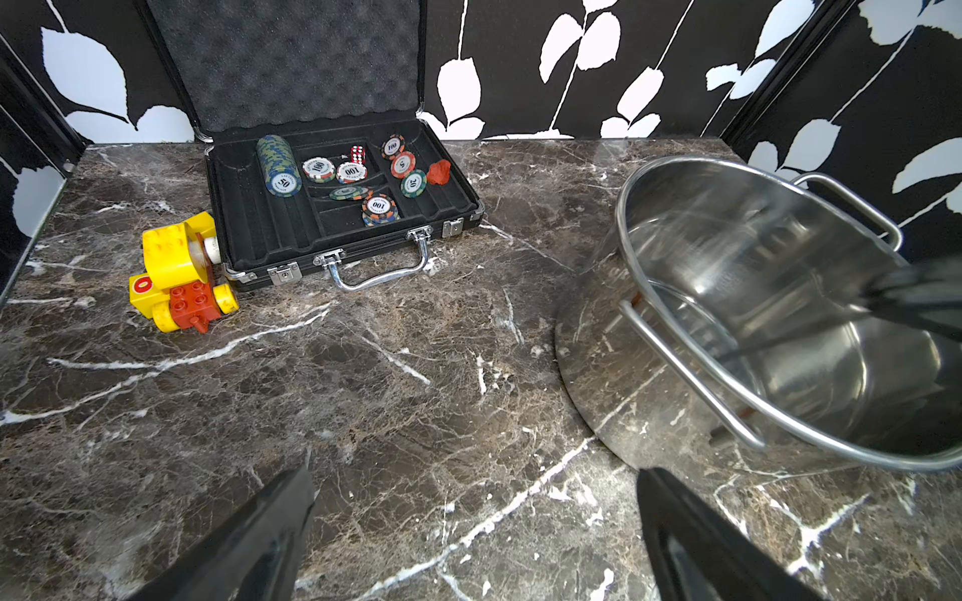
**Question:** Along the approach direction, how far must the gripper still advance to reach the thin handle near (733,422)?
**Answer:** approx. 7.6 centimeters

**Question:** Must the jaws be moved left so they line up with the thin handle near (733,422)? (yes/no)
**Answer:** no

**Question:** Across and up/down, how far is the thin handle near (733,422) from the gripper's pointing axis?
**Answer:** 14.8 centimeters right and 6.0 centimeters down

